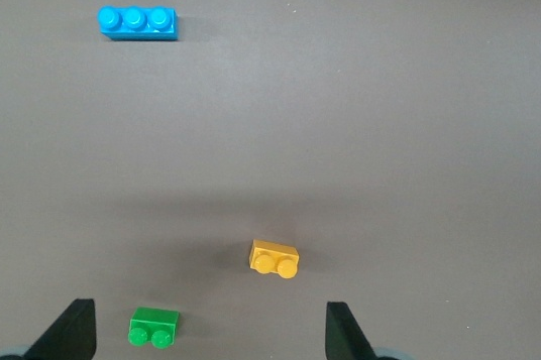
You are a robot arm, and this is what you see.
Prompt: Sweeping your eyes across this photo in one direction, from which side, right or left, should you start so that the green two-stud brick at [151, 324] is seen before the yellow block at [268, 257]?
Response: left

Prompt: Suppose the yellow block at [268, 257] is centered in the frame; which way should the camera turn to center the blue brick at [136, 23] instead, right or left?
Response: left

